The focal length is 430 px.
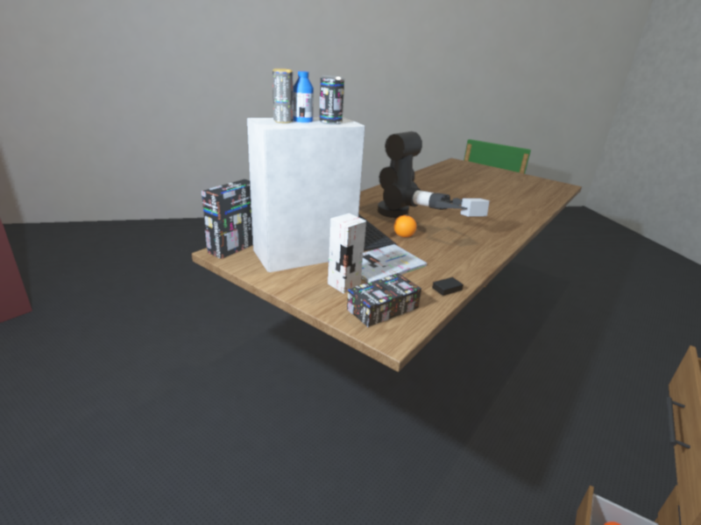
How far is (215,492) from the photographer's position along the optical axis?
1487mm

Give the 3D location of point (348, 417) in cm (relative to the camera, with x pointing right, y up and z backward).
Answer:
(-0.9, -65.7, -181.3)

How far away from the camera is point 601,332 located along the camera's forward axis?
2488 millimetres

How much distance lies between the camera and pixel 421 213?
1.789 m

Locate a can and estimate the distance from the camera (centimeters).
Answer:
(331,99), 116.4 centimeters

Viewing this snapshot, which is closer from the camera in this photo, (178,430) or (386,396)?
(178,430)

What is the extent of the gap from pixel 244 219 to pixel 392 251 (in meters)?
0.491

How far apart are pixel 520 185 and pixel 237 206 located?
1576 mm

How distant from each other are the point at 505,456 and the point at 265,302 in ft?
4.911

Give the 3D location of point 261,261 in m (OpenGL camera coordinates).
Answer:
(-0.275, 0.004, -1.328)

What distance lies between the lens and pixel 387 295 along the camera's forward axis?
1.084 metres

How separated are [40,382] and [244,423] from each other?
0.941 metres

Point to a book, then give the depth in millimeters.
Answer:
(388,262), 1354 millimeters

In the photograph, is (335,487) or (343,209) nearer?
(343,209)

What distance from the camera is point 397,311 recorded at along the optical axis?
3.629ft

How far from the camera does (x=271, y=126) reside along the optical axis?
112.4cm

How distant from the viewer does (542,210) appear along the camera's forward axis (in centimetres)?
192.2

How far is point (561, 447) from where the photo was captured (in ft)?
5.726

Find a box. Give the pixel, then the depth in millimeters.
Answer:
[475, 207], 1477 millimeters

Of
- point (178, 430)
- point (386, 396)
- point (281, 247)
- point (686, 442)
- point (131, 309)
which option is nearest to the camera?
point (686, 442)
